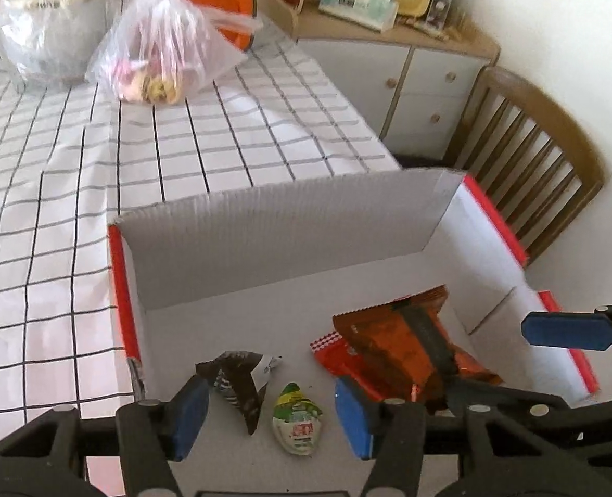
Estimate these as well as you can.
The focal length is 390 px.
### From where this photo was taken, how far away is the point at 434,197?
32.1 cm.

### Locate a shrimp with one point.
I'd need a view that shows the shrimp, and this one doesn't.

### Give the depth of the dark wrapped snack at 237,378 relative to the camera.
23.7 cm.

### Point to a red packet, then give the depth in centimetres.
322,347, 29.2 cm

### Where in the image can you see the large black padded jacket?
I'd need a view that shows the large black padded jacket, and this one doesn't.

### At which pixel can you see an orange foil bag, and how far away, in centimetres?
407,347, 23.0 cm

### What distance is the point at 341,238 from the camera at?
32.1 cm.

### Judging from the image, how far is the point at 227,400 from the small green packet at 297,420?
5.1 cm.

